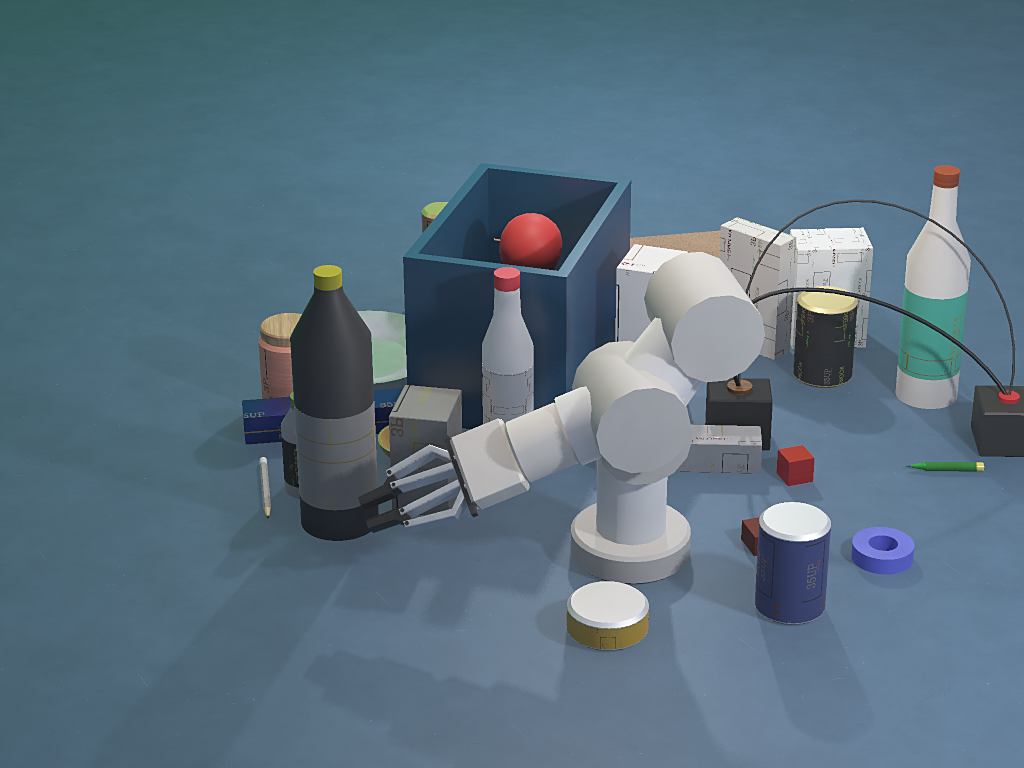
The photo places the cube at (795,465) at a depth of 2.6 metres.
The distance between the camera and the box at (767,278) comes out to 2.8 metres.
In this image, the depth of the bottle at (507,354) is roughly 2.6 metres.
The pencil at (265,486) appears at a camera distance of 2.6 metres.
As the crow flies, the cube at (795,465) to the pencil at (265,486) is 0.6 metres.
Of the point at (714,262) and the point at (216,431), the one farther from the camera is the point at (216,431).
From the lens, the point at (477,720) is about 2.2 metres away.
